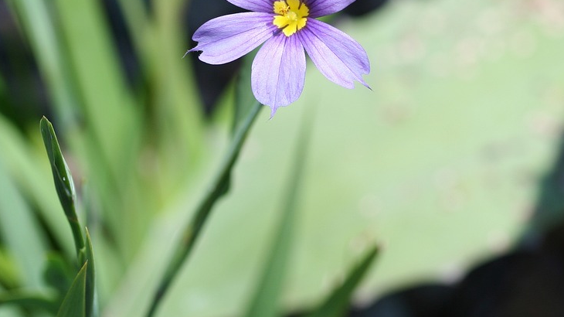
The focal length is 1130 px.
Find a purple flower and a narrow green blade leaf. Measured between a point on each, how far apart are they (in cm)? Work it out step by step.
Purple flower: at (287, 13), depth ≈ 11.9 cm
Narrow green blade leaf: at (64, 185), depth ≈ 12.2 cm
Offset across the image ≈ 3.0 cm
Depth offset = 12.2 − 11.9 = 0.3 cm
Straight-line distance = √(offset across the image² + depth offset²) = √(3.0² + 0.3²) = 3.0 cm
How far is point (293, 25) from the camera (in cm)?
11.8
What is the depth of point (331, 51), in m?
0.116
